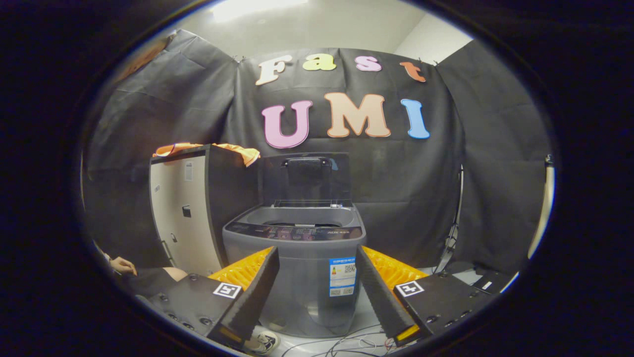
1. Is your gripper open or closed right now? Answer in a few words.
It is open.
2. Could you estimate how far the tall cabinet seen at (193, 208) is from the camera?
0.420 meters.
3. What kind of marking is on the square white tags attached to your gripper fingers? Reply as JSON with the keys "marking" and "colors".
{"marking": "square fiducial-style marker pattern", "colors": ["black", "white"]}
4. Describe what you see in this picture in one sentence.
Through a round fisheye view, a dark grey top-loading washing machine with its lid up stands between two gripper fingers, with a cabinet to its left and colourful letters spelling "Fast UMI" on the black cloth behind.
